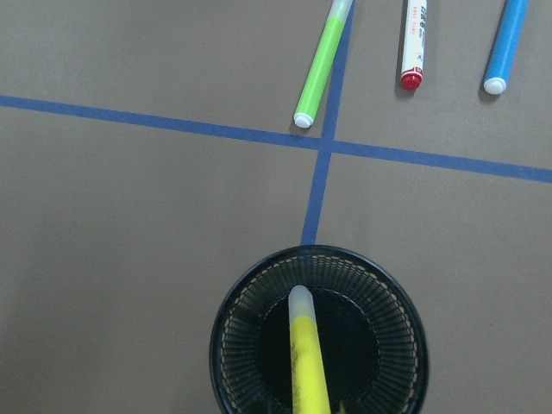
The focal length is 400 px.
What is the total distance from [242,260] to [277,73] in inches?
6.17

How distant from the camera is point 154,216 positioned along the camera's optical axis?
0.298m

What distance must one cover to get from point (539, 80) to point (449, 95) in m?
0.068

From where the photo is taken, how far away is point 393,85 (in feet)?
1.029

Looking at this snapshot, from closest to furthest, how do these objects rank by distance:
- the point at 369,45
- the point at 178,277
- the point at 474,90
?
the point at 178,277 < the point at 474,90 < the point at 369,45

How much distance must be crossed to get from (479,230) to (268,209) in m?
0.146

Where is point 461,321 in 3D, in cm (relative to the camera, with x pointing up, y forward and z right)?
(-7.2, 25.4, 11.8)

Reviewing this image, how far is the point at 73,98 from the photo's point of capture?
0.340m

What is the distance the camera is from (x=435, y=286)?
0.262 meters

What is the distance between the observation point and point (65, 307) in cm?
28.2

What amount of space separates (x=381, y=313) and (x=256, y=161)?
0.469 ft

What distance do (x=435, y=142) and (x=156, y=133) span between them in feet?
0.704

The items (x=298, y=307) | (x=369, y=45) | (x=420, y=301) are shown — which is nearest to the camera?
(x=298, y=307)

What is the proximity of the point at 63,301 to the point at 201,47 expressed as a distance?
230 millimetres

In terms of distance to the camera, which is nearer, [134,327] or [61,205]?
[134,327]

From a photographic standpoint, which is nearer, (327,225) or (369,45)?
(327,225)

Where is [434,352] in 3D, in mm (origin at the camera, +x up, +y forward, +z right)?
(-90, 250, 99)

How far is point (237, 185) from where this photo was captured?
29.9cm

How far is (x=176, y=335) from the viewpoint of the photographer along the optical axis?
0.881 feet

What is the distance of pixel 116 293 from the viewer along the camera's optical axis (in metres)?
0.281

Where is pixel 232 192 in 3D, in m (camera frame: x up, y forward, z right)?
(0.012, 0.298, -0.032)

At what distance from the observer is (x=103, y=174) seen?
1.028 feet

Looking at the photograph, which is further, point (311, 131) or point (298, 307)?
point (311, 131)
